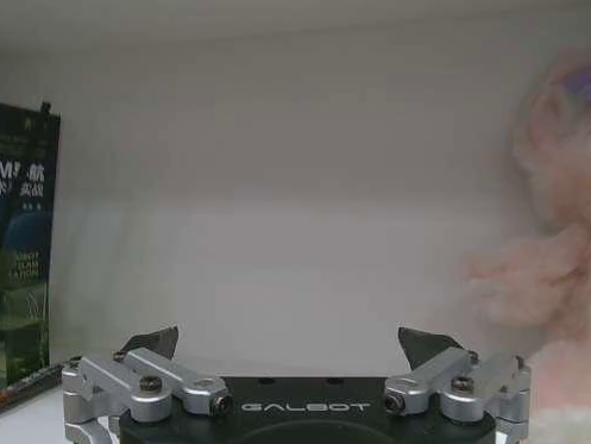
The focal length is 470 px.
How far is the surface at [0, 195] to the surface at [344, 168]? Estimated: 33.9 centimetres.
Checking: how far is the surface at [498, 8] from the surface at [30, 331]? It comes to 48.4 centimetres.
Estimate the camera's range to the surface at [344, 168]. 43.4 centimetres or so.
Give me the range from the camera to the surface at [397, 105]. Roughly 42.2 centimetres.
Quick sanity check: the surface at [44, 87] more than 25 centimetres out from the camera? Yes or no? yes
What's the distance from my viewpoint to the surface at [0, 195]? Approximately 44.3 centimetres.
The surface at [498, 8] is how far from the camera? It's 39.6 centimetres away.
